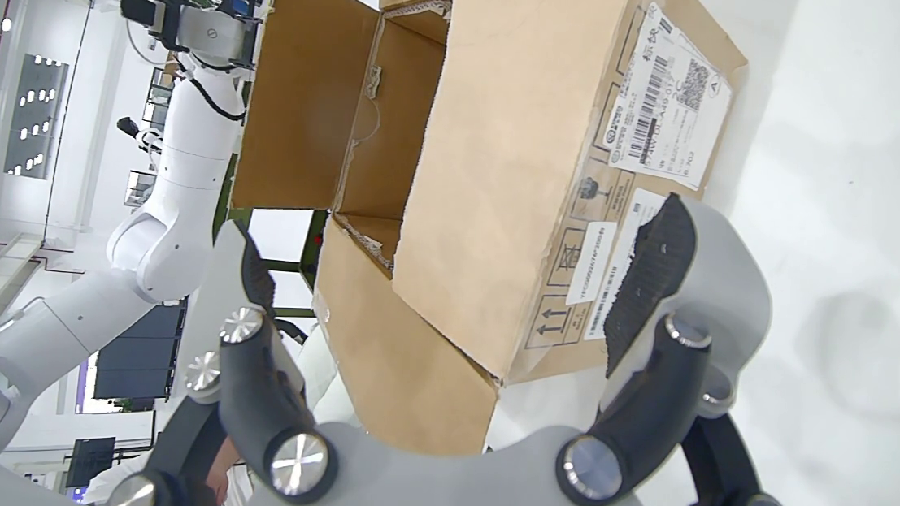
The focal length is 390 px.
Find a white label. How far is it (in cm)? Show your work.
Location: (589, 275)
Endpoints: (580, 302), (604, 222)
Apparent size = √((604 - 580)² + (302 - 222)²) = 84 px
Actual size ≈ 5.0 cm
Depth = focal length · actual size / apparent size = 390 · 5.0 / 84 = 23.2 cm
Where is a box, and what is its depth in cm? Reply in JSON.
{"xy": [472, 257], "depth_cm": 23.3}
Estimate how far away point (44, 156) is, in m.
4.886
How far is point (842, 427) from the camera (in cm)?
20.0
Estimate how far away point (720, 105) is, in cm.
25.4
